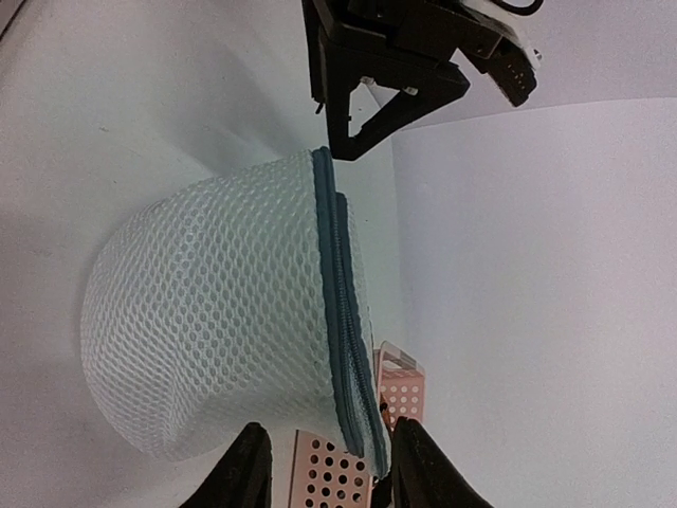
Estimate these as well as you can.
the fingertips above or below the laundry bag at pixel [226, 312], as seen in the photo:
below
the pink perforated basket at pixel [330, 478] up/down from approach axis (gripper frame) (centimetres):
down: 22
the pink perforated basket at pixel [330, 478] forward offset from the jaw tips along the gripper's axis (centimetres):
11
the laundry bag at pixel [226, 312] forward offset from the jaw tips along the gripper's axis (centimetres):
4
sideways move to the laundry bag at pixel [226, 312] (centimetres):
left: 4
